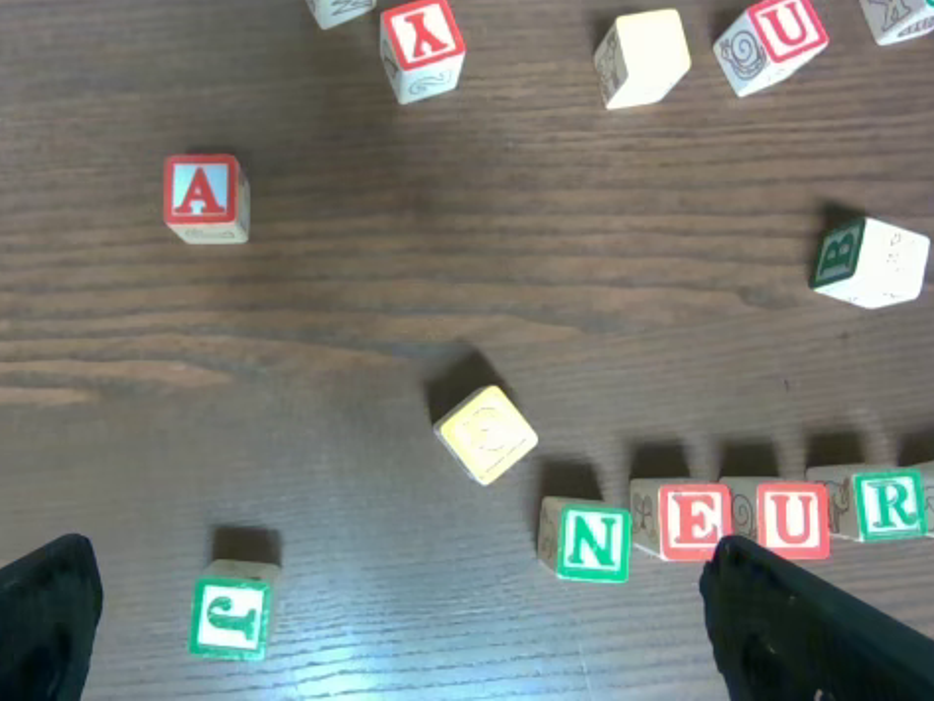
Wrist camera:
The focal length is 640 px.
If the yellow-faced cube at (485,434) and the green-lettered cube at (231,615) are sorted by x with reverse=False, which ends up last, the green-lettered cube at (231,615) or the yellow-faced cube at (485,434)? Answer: The yellow-faced cube.
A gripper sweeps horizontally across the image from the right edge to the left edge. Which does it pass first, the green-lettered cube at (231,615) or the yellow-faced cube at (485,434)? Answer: The yellow-faced cube.
